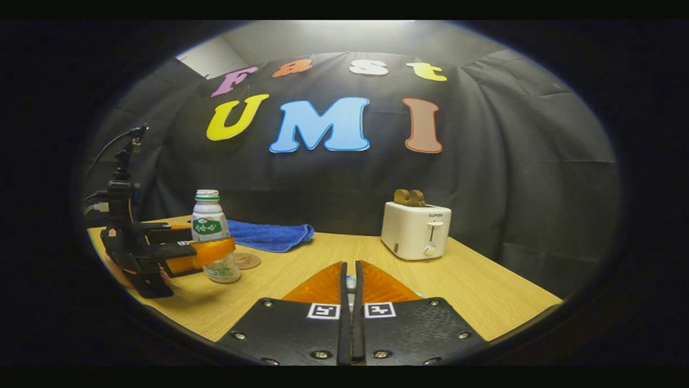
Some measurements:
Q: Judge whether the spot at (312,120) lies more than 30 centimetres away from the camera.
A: Yes
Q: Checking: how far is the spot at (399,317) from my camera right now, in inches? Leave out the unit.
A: 2.1
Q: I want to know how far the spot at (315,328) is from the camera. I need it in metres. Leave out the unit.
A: 0.047
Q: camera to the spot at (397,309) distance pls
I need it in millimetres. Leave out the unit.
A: 60
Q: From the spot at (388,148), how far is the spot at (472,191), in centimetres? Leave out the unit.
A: 42.2
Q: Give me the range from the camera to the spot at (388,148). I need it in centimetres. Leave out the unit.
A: 56.5
